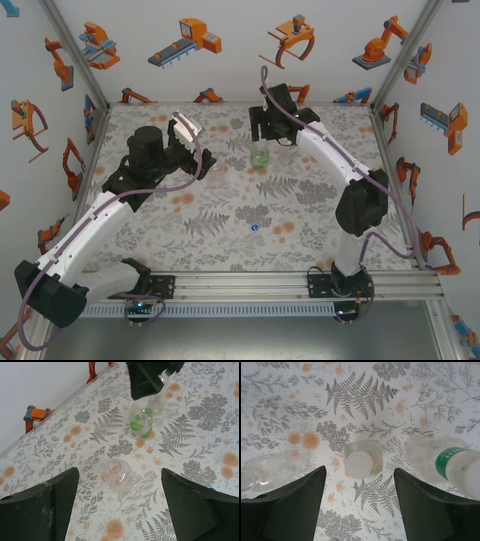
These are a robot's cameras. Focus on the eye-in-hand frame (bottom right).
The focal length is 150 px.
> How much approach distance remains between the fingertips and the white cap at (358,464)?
Moving straight along its axis, the tool tip reaches the level of the white cap at (358,464) after 17 mm.
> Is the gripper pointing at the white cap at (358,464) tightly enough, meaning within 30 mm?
yes
